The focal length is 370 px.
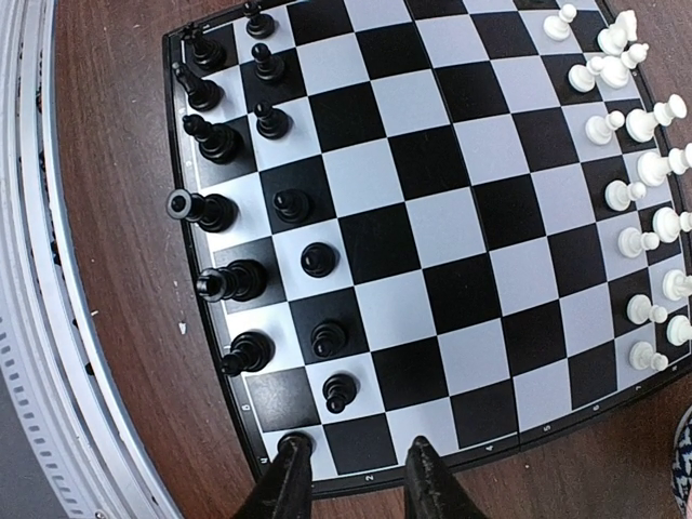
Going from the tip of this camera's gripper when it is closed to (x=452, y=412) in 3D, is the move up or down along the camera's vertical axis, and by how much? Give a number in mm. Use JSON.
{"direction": "down", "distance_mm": 21}

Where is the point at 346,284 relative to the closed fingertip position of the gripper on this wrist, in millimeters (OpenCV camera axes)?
(-4, -42, 73)

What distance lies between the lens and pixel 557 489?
174mm

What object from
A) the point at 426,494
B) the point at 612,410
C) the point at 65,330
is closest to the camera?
the point at 426,494

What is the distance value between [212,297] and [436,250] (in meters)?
0.10

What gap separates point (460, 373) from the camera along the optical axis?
0.16m

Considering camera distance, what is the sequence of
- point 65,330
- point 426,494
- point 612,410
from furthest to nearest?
point 65,330, point 612,410, point 426,494

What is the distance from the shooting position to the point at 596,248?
159 millimetres

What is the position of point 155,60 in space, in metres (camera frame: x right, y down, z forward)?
(-0.127, -0.128, 0.191)

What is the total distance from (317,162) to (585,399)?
0.607 feet

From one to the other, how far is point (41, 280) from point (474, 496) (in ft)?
1.04

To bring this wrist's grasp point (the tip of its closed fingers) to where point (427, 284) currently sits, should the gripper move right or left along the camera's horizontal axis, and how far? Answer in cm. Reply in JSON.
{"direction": "right", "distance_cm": 3.3}

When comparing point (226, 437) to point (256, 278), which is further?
point (226, 437)

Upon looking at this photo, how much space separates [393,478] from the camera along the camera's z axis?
6.48 inches

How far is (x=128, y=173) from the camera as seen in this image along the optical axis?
191 millimetres

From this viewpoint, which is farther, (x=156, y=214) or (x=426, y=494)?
(x=156, y=214)

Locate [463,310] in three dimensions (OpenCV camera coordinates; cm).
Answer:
(5.1, 2.5, 16.3)

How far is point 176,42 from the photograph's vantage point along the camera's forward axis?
0.17 metres

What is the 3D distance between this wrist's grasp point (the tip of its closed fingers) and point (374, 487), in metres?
0.10

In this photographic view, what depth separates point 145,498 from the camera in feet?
0.62

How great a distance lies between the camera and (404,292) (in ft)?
0.54

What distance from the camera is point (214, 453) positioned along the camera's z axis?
187mm

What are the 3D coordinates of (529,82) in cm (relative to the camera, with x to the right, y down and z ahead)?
(9.3, -9.1, 16.1)

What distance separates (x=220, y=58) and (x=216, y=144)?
0.06m

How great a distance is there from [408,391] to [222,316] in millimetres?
96

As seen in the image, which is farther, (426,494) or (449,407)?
(449,407)

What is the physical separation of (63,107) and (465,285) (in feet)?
0.96
